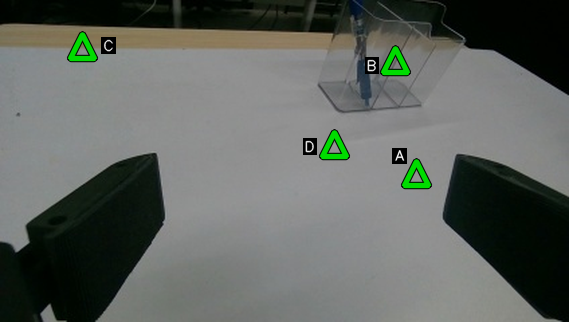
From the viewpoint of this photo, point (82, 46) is 34.2 cm away.
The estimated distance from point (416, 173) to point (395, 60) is 11.4 cm.
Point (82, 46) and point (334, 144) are 31.8 cm apart.
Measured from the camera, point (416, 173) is 27.4 cm away.
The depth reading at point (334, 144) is 27.9 cm.
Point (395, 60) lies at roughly 29.0 cm from the camera.
